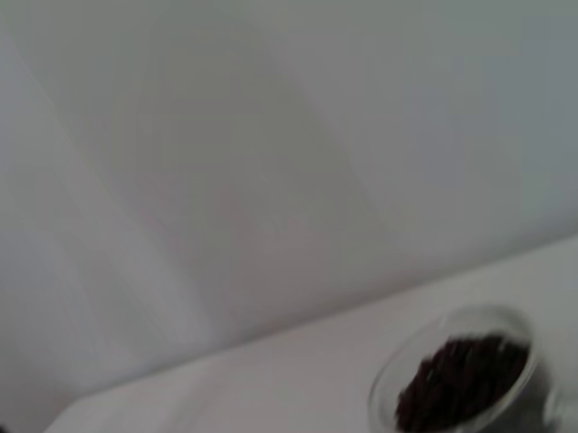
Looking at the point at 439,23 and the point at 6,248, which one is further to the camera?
the point at 6,248

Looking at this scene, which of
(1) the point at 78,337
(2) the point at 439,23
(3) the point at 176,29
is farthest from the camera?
(1) the point at 78,337

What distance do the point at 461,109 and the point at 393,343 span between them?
0.643ft

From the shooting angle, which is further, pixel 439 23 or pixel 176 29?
pixel 176 29

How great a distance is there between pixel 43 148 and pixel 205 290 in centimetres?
24.4

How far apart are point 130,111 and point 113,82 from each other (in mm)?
31

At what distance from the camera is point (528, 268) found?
429 mm

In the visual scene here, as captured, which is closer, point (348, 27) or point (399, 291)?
point (348, 27)

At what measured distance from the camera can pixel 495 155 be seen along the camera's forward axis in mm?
433

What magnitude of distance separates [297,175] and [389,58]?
0.479 ft

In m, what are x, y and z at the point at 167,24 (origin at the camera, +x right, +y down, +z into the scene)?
(-0.106, -0.168, 0.489)

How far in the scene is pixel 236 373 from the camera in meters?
0.614

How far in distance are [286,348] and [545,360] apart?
295mm

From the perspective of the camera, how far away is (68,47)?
0.546m

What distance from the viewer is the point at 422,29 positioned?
40.0 centimetres

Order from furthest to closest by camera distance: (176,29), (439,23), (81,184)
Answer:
(81,184), (176,29), (439,23)

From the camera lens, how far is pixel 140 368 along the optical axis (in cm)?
81.0

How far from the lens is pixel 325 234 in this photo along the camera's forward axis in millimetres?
549

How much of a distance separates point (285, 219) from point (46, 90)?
28.5 centimetres

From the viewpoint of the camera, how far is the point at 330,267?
570 millimetres

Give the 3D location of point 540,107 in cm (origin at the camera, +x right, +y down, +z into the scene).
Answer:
(18.0, -7.8, 39.8)

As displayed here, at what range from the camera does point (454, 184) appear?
46.2cm

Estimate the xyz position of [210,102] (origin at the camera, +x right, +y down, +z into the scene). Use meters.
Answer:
(-0.073, -0.106, 0.517)
